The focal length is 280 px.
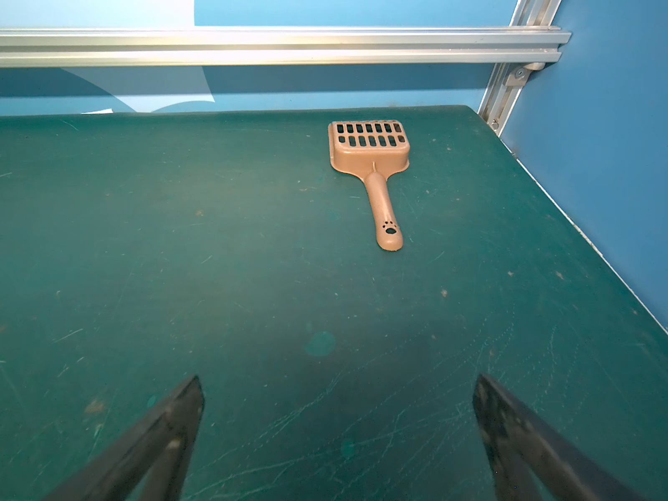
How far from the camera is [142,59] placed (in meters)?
0.323

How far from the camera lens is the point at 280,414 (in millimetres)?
163

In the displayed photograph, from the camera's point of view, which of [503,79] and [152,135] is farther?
[503,79]

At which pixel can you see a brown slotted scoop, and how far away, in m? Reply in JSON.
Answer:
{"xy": [371, 147], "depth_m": 0.303}

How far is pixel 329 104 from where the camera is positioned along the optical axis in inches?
16.51

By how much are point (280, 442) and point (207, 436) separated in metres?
0.040

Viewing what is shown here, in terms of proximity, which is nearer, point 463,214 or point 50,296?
point 50,296

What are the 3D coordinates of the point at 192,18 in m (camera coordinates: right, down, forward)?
(-0.169, -0.259, 0.327)

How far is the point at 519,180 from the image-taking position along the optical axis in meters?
0.328

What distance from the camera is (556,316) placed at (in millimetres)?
216

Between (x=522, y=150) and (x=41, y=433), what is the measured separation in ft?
1.770

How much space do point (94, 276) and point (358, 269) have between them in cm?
20.6

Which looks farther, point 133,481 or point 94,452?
point 94,452

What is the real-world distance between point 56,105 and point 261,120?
28.8cm

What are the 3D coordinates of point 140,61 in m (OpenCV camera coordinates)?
(-0.229, -0.208, 0.324)

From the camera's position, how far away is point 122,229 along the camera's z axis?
249mm

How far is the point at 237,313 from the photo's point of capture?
0.203 m

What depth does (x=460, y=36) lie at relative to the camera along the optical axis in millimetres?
340
